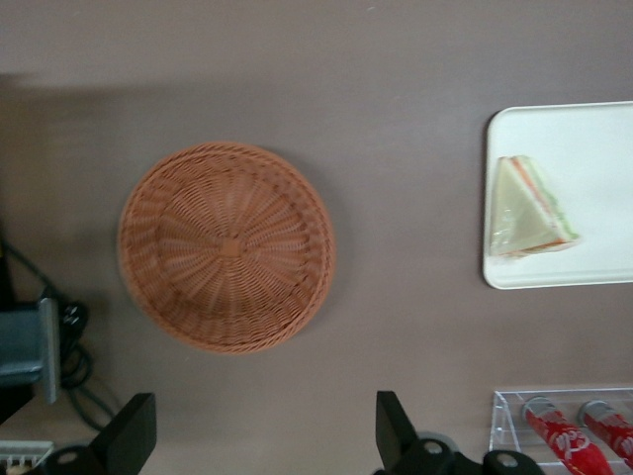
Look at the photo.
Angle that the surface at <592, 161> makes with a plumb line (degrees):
90
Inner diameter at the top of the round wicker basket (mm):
275
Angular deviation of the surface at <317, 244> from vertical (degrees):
35
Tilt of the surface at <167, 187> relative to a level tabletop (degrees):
56
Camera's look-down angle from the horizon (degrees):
80
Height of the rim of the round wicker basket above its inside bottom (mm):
42
